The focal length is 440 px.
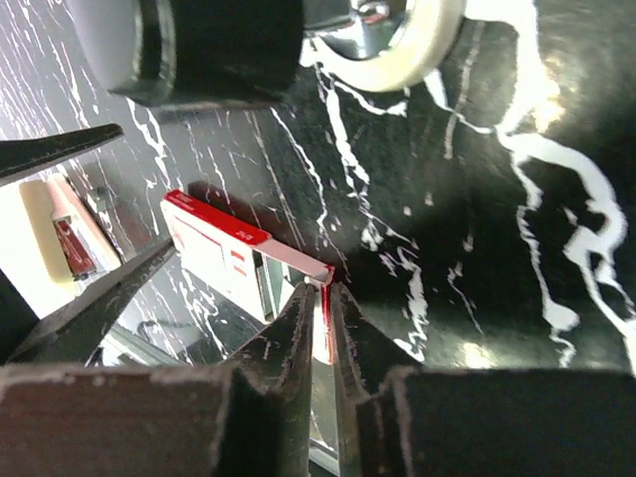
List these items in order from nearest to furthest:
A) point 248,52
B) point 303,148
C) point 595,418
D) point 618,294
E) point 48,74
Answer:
1. point 595,418
2. point 248,52
3. point 618,294
4. point 303,148
5. point 48,74

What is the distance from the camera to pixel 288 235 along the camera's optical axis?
16.2cm

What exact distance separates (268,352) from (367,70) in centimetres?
6.3

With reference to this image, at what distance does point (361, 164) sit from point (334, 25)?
4.8 centimetres

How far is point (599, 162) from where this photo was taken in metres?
0.076

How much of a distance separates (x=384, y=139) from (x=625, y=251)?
2.28 inches

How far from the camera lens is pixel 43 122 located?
1.170ft

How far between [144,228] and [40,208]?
0.138 meters

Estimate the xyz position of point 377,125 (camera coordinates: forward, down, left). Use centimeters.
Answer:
(11.0, -2.8, -1.5)

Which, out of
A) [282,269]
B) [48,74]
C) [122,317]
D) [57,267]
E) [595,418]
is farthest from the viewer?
[122,317]

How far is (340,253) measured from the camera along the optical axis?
14.4 cm

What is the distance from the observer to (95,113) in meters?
0.256

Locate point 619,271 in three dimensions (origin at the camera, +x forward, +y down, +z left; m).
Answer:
(0.082, 0.006, -0.058)

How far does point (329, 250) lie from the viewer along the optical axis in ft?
0.485

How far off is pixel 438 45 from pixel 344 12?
0.067 feet

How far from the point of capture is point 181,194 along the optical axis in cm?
20.8

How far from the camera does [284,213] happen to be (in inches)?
6.21

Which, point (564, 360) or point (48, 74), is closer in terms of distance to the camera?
point (564, 360)

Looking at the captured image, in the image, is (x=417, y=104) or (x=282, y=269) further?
(x=282, y=269)

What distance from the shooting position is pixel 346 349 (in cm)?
9.3

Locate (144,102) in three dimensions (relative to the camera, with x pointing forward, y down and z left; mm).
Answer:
(62, -19, 24)

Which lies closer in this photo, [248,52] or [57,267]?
[248,52]
